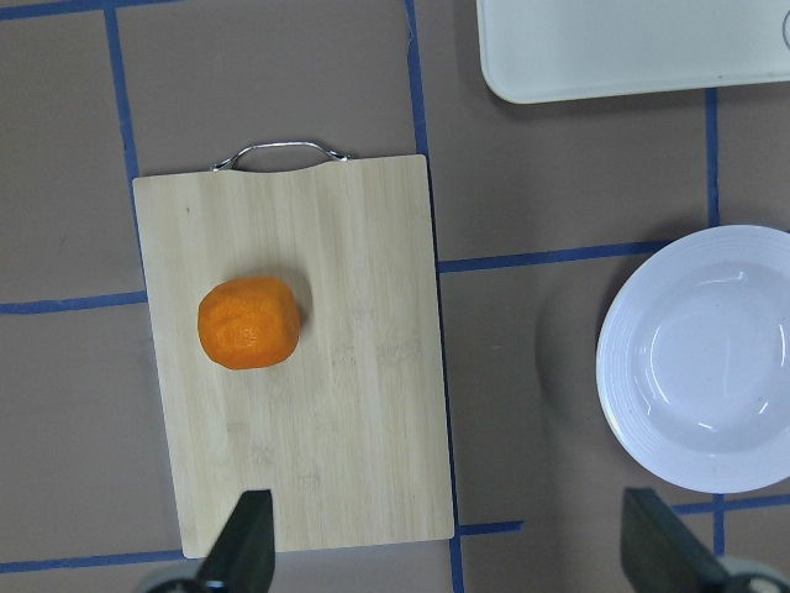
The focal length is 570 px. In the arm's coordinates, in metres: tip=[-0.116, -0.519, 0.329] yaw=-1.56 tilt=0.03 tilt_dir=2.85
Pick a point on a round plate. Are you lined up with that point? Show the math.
Round plate: pixel (695, 352)
Where the gripper would land: (416, 315)
Error right in the image ≈ 0.244 m
Error up in the image ≈ -0.036 m
Image right, in the arm's axes = (cos(yaw), sin(yaw)) = (cos(-1.56), sin(-1.56)) = (0.011, -1.000)
Image up, in the arm's axes = (-sin(yaw), cos(yaw)) = (1.000, 0.011)
Move = error right × image right + error up × image up = 0.244 × (0.011, -1.000) + (-0.036) × (1.000, 0.011) = (-0.033, -0.244) m
Target = tip + move = (-0.116, -0.519) + (-0.033, -0.244) = (-0.149, -0.763) m
Distance to move = √((-0.033)² + (-0.244)²) = 0.246 m
Lined up (within 0.02 m)? 0.246 ≥ 0.02, so no
